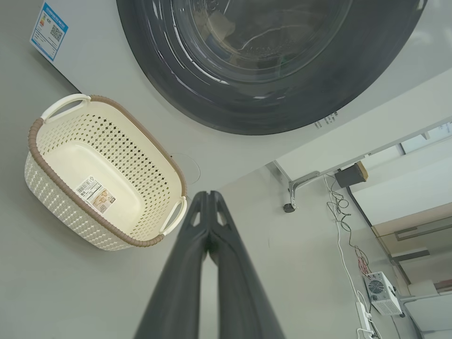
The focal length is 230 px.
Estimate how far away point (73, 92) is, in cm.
59.0
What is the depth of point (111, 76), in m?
0.523
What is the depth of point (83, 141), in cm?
52.7
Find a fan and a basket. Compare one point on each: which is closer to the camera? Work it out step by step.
Fan: pixel (376, 286), depth ~ 201.2 cm
Basket: pixel (117, 146), depth ~ 54.1 cm
Comparison: 54.1 < 201.2
Closer to the camera: basket
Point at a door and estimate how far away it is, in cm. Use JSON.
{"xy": [188, 94], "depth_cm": 46.6}
